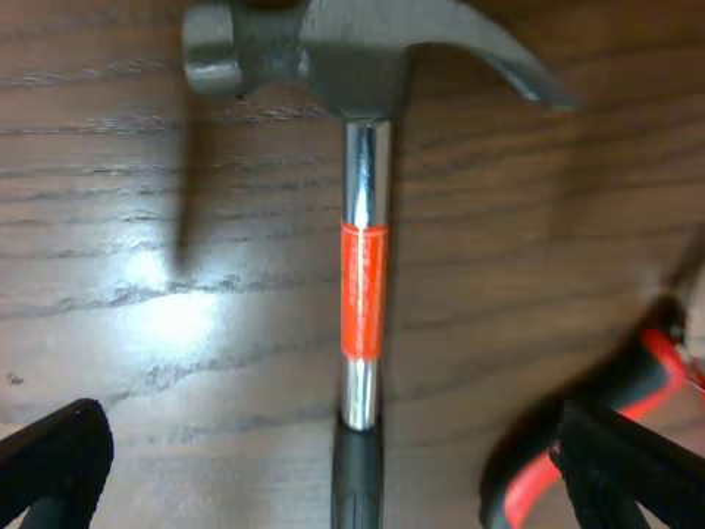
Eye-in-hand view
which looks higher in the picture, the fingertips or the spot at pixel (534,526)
the fingertips

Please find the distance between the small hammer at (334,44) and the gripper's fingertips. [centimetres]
7.2 centimetres

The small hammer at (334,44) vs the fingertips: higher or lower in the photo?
higher

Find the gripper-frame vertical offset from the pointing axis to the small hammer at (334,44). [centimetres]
up 7.1 centimetres

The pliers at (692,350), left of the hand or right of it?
right

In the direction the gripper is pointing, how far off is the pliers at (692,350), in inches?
1.0 inches

